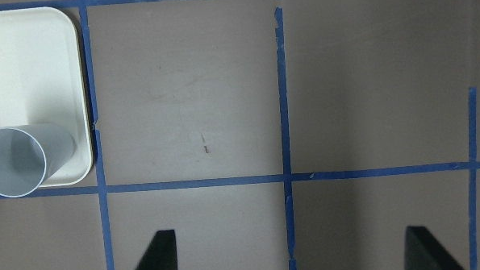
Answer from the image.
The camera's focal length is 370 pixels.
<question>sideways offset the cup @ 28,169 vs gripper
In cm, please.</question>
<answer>29.5 centimeters to the left or so.</answer>
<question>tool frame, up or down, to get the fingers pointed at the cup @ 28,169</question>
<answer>Shift down.</answer>
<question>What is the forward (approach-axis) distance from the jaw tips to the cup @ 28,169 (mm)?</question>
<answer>Still 285 millimeters.</answer>
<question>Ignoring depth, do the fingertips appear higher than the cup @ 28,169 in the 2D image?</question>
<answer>No.</answer>
